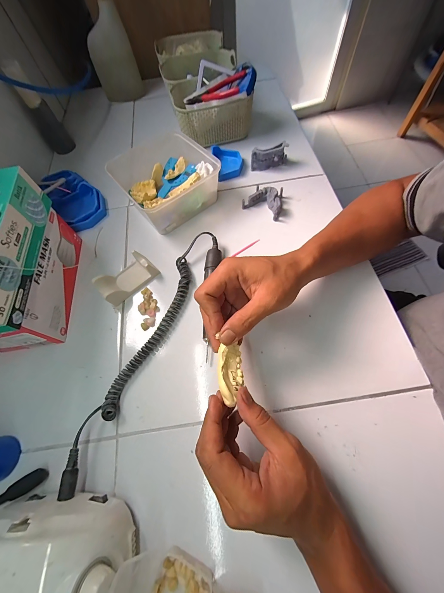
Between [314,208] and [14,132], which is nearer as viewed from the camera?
[314,208]

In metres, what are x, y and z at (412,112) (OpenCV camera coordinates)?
(1.048, -1.012, 1.281)

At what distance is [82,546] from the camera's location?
8.24 inches

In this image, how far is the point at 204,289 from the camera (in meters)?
0.25

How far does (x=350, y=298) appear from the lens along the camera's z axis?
13.74 inches

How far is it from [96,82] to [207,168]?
18.41 inches

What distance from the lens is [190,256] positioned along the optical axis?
0.40m

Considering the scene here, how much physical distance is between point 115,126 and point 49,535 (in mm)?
877

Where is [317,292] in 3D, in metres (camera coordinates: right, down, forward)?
(0.143, -0.007, 0.349)

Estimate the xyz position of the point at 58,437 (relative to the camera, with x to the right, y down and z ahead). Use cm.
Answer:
(-25.6, 22.0, 36.4)

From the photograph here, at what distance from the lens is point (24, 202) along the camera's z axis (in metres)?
0.30

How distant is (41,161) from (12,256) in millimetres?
391

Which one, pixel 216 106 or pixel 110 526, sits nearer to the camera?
pixel 110 526

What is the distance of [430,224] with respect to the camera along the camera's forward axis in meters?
0.29

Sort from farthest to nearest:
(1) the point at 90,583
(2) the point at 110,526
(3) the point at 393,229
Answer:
(3) the point at 393,229
(2) the point at 110,526
(1) the point at 90,583

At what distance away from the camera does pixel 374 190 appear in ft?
1.15

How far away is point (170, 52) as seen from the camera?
586 mm

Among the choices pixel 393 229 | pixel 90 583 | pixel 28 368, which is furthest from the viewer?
pixel 28 368

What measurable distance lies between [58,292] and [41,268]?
0.133 ft

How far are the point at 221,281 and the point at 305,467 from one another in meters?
0.19

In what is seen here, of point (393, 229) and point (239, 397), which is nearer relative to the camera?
point (239, 397)

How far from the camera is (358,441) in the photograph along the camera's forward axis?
27.4cm

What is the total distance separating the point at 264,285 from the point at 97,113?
76.3cm
